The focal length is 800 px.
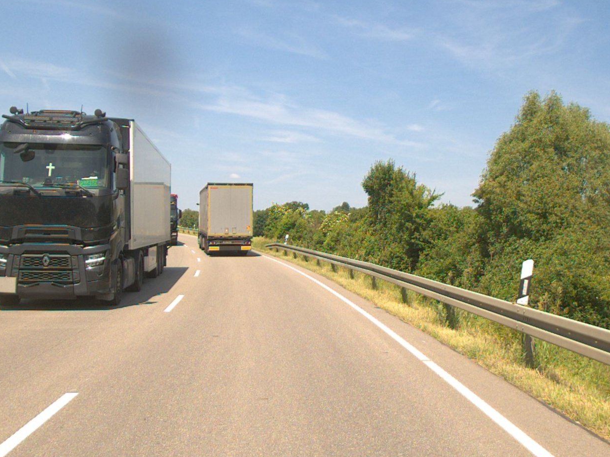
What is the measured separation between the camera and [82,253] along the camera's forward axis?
1660 cm

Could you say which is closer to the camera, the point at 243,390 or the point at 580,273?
the point at 243,390

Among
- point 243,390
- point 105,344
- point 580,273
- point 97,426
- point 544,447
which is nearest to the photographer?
point 544,447

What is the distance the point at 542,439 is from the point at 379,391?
6.95ft

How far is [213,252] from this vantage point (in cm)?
4607

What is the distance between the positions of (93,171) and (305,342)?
9.31 m

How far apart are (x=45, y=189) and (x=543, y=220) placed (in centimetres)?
1546

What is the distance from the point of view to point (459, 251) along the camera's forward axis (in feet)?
100

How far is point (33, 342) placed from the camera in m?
11.2

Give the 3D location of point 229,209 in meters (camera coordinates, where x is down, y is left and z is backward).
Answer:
(-1.02, 4.18, -43.95)

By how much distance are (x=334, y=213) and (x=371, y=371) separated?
5173 cm

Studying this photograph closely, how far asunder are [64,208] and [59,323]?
377cm

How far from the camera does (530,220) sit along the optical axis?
2507 centimetres

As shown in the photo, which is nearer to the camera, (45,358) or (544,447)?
(544,447)

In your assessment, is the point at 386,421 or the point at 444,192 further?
the point at 444,192

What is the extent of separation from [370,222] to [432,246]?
7.00m

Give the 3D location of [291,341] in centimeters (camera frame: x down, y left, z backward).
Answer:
(154, 20, -1143)

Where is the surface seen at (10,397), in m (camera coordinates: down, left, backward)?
(1.50, 2.74, -7.38)

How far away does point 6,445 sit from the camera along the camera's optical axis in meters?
5.71

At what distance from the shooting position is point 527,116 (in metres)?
69.9

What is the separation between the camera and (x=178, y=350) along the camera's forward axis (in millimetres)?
10309

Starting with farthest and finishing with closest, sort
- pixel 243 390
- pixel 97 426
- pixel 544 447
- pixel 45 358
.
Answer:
pixel 45 358 → pixel 243 390 → pixel 97 426 → pixel 544 447

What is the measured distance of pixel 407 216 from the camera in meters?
37.7
